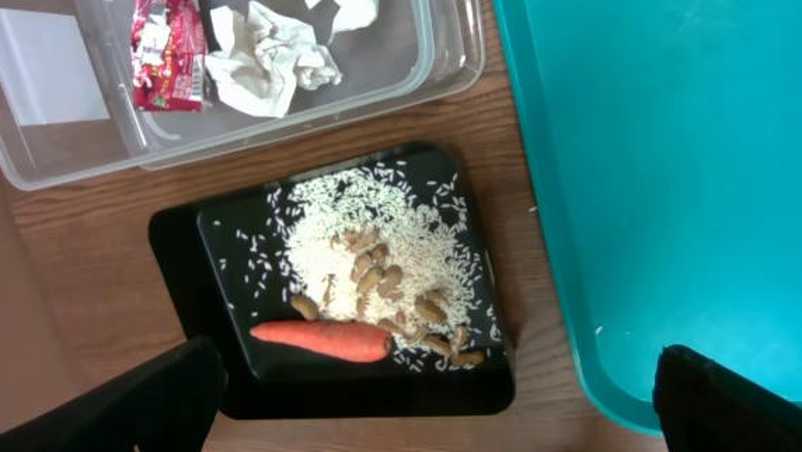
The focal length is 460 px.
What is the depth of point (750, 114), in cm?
24.5
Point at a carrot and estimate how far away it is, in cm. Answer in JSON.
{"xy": [356, 341], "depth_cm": 34.5}
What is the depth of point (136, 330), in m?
0.464
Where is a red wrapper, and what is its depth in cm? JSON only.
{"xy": [168, 49], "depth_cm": 33.0}
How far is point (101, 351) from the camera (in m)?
0.492
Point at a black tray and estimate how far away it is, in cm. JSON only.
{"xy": [290, 382], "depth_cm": 40.4}
